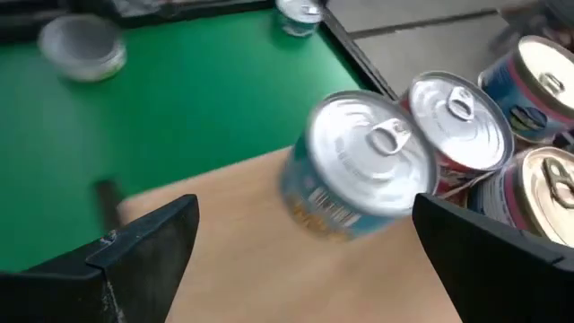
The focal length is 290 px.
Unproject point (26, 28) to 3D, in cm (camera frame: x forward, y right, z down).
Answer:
(36.2, -32.6, -16.8)

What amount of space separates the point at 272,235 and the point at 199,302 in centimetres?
6.0

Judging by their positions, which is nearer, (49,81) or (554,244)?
(554,244)

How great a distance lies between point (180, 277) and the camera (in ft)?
0.302

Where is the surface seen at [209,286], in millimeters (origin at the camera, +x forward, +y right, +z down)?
(173, -46, 74)

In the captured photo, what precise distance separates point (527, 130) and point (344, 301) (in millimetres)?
213

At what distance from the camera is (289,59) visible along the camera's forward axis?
49.2 centimetres

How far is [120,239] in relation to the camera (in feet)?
0.231

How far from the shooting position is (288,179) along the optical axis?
200mm

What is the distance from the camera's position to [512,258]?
0.067m

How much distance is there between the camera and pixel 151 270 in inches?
2.94

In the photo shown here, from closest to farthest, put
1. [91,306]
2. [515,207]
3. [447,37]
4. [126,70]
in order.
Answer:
1. [91,306]
2. [515,207]
3. [126,70]
4. [447,37]

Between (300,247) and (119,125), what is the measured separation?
285 mm

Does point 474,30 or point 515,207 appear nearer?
point 515,207

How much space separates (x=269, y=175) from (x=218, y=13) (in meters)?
0.390

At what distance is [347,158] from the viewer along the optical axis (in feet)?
0.539

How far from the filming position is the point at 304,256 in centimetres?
19.9

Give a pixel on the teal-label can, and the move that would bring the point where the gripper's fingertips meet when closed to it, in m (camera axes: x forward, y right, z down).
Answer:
(358, 168), offset (0.054, 0.030, -0.015)
